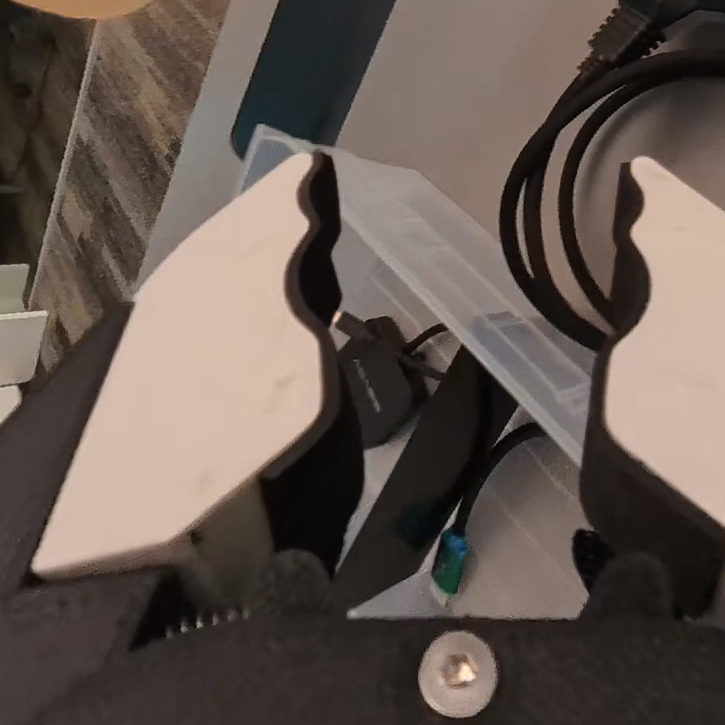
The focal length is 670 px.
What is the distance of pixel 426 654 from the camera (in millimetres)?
58

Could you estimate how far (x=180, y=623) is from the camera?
74mm

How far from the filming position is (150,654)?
0.061 metres

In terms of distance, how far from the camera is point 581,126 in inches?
11.33

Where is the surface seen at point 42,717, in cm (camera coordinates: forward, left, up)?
(6.1, 2.1, -2.3)

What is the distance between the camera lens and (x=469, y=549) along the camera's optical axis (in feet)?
1.270

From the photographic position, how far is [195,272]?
101 mm

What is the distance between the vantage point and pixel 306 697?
0.188 ft

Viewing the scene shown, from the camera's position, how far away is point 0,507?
3.06 inches

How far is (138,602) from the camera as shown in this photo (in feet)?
0.225

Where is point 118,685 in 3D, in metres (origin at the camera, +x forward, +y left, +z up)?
(0.060, 0.016, -0.022)
